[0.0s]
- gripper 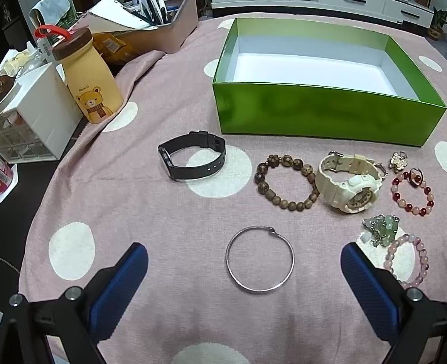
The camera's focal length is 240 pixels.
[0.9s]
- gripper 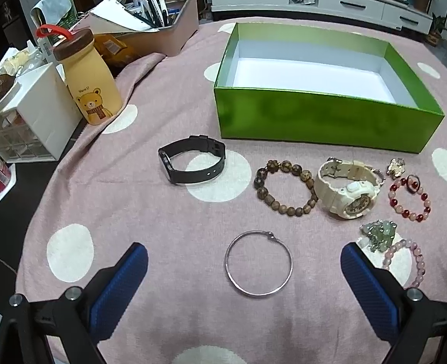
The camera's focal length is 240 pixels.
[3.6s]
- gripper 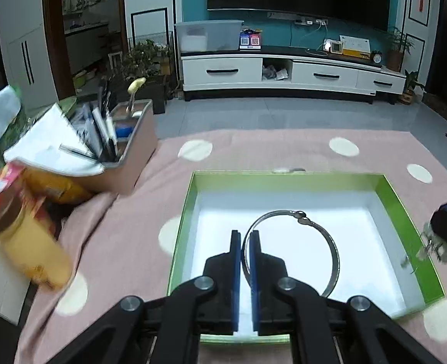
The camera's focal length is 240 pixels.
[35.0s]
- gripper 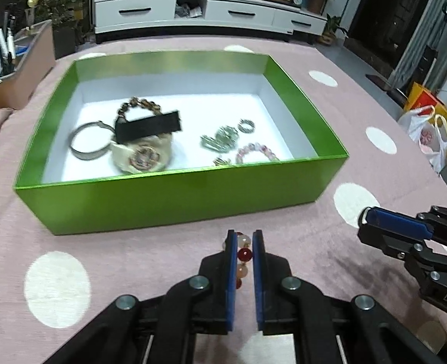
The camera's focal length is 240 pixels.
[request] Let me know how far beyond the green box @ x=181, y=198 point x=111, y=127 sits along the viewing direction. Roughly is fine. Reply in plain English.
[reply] Seen from the camera, point x=111, y=127 lies further off than the green box @ x=181, y=198 by about 87 mm.
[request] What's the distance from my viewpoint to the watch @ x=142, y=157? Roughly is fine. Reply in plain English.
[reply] Seen from the camera, the watch @ x=142, y=157 lies at a depth of 214 mm.
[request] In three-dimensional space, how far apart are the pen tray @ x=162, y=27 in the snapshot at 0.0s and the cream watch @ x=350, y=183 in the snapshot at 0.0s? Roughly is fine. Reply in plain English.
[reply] The pen tray @ x=162, y=27 in the snapshot at 0.0s and the cream watch @ x=350, y=183 in the snapshot at 0.0s sit about 410 mm from each other.
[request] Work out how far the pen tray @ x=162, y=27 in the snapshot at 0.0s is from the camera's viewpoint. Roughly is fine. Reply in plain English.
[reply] From where the picture was taken, the pen tray @ x=162, y=27 in the snapshot at 0.0s is about 367 mm away.
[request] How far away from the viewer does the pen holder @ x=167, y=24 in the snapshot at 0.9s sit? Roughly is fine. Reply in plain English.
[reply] By my estimate, the pen holder @ x=167, y=24 in the snapshot at 0.9s is 389 mm from the camera.
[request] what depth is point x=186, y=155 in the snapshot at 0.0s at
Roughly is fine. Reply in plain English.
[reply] The camera sees point x=186, y=155 in the snapshot at 0.0s at a depth of 269 mm.
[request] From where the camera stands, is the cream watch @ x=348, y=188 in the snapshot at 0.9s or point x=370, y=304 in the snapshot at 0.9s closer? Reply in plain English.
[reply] Depth-wise, of the cream watch @ x=348, y=188 in the snapshot at 0.9s and point x=370, y=304 in the snapshot at 0.9s, the nearer is point x=370, y=304 in the snapshot at 0.9s.
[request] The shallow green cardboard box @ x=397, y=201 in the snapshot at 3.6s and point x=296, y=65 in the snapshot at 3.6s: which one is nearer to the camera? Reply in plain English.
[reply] Measured from the camera, the closer of the shallow green cardboard box @ x=397, y=201 in the snapshot at 3.6s and point x=296, y=65 in the snapshot at 3.6s is the shallow green cardboard box @ x=397, y=201 in the snapshot at 3.6s.
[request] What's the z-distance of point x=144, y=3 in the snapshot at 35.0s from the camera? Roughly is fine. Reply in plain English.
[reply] The camera is separated from point x=144, y=3 in the snapshot at 35.0s by 1259 mm.
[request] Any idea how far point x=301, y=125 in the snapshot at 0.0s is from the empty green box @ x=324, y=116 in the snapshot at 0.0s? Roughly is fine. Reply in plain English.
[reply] The real-world distance between point x=301, y=125 in the snapshot at 0.0s and the empty green box @ x=324, y=116 in the snapshot at 0.0s is approximately 29 mm.
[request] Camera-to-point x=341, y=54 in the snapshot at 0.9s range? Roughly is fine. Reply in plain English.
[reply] Looking through the camera, point x=341, y=54 in the snapshot at 0.9s is about 336 mm away.
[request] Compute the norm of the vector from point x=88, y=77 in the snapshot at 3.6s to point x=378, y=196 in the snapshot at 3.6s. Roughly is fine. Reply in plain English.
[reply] The direct distance between point x=88, y=77 in the snapshot at 3.6s and point x=378, y=196 in the snapshot at 3.6s works out to 3549 mm.
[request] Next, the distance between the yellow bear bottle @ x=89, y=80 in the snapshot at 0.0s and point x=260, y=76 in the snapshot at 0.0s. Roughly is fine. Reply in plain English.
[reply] Going straight from the yellow bear bottle @ x=89, y=80 in the snapshot at 0.0s to point x=260, y=76 in the snapshot at 0.0s covers 254 mm.
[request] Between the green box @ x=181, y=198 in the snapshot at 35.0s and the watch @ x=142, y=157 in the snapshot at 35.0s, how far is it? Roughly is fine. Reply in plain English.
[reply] Between the watch @ x=142, y=157 in the snapshot at 35.0s and the green box @ x=181, y=198 in the snapshot at 35.0s, the distance is 69 mm.
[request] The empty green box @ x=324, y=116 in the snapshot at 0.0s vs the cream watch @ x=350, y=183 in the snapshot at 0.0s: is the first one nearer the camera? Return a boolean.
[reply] false
